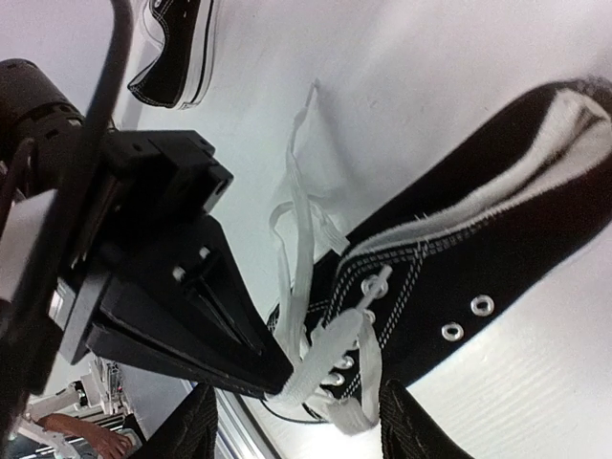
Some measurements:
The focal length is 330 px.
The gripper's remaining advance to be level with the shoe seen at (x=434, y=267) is 3.3 centimetres.
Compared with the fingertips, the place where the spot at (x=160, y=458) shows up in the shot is lower.
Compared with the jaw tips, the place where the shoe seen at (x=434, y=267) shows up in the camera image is higher.
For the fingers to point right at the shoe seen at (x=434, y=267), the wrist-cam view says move up.
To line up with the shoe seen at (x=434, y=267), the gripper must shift right.
